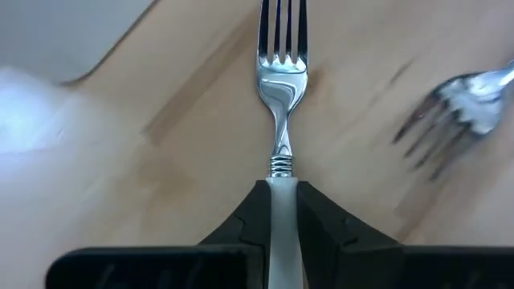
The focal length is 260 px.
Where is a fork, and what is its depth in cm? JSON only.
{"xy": [463, 105], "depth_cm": 10.7}
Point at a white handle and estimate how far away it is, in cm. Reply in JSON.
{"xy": [286, 273], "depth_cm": 9.9}
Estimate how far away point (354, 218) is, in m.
0.071
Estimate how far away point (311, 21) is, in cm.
12.3
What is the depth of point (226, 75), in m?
0.123
